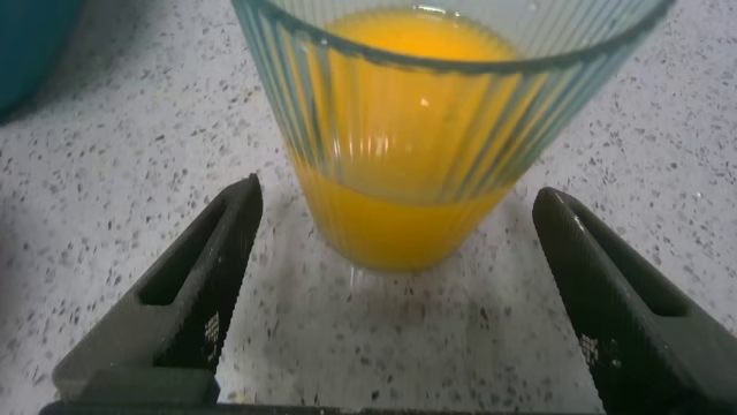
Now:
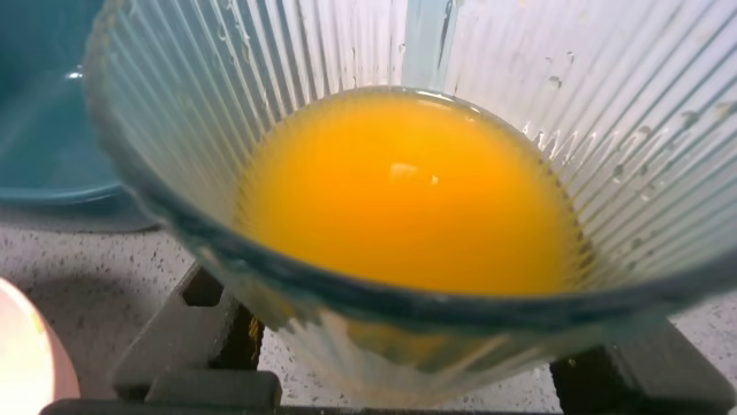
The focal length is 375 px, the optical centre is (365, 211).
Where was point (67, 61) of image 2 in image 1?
out of view
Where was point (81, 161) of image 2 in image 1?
out of view
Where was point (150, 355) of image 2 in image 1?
on the gripper
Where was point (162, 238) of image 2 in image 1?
[10, 131]
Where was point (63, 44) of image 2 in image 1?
out of view
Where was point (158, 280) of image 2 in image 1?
[1, 184]
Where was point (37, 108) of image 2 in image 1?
out of view
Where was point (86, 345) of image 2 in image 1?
out of view
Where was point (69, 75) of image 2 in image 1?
out of view
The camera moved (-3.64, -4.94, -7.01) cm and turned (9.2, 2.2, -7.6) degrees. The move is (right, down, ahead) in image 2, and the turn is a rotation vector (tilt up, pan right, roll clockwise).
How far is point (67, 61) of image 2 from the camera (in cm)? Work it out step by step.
In image 1: out of view, so can't triangulate
Depth ~ 29.8 cm
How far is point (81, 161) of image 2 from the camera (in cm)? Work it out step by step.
In image 1: out of view, so can't triangulate
Depth ~ 26.7 cm
